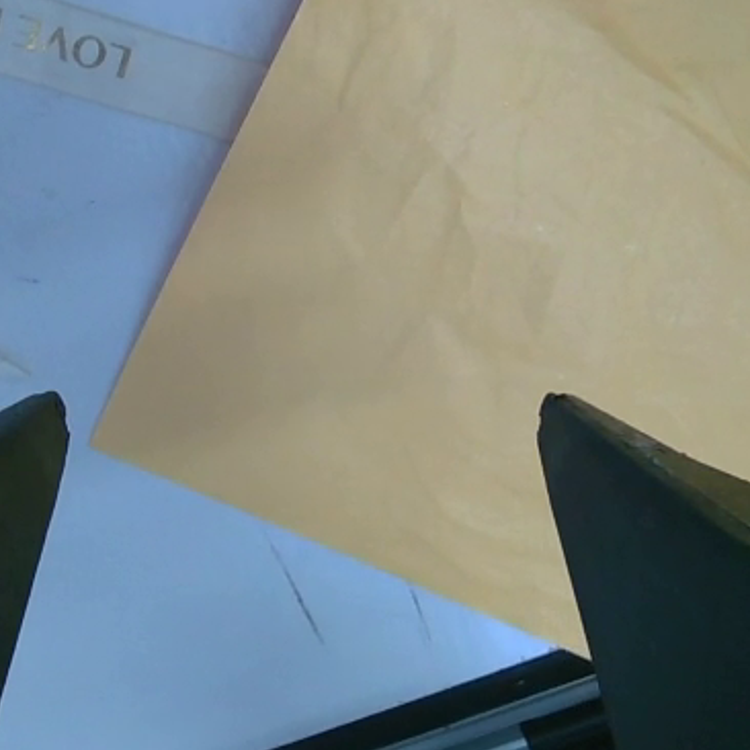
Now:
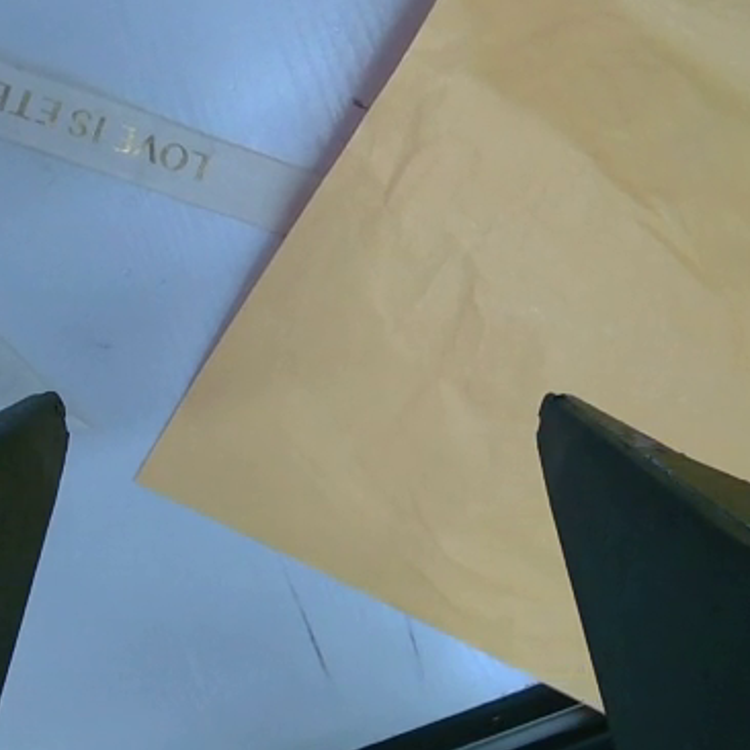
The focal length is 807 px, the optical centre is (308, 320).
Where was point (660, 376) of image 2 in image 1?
[701, 293]
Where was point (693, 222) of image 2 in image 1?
[740, 100]
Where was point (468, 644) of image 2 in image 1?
[479, 607]
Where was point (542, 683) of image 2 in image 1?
[562, 649]
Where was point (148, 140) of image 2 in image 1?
[56, 33]
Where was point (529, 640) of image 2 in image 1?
[551, 605]
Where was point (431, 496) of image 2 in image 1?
[426, 443]
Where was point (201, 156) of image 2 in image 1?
[122, 49]
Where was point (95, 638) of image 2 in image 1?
[58, 605]
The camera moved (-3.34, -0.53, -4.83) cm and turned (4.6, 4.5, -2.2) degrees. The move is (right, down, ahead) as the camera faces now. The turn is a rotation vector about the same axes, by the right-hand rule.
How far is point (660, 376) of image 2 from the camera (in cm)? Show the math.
Match in image 1: (701, 293)
Lens distortion: small
Without the rotation = (701, 293) rotated by (-4.6, -4.5, 2.2) degrees = (625, 371)
Parallax in x = 625 − 660 = -35 px
Pixels from centre = 625 − 308 = 317 px
Depth = (focal length × move right − pixels from centre × move ahead) ÷ parallax = (807 × (-3.34) − 317 × (-4.83)) ÷ (-35) = (-2695.38 − (-1531.11)) ÷ (-35) = -1164.27 ÷ (-35) = 33.3 cm
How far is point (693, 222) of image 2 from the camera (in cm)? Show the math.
Match in image 1: (740, 100)
Lens distortion: small
Without the rotation = (740, 100) rotated by (-4.6, -4.5, 2.2) degrees = (661, 190)
Parallax in x = 661 − 693 = -32 px
Pixels from centre = 661 − 308 = 353 px
Depth = (focal length × move right − pixels from centre × move ahead) ÷ parallax = (807 × (-3.34) − 353 × (-4.83)) ÷ (-32) = (-2695.38 − (-1704.99)) ÷ (-32) = -990.39 ÷ (-32) = 30.9 cm
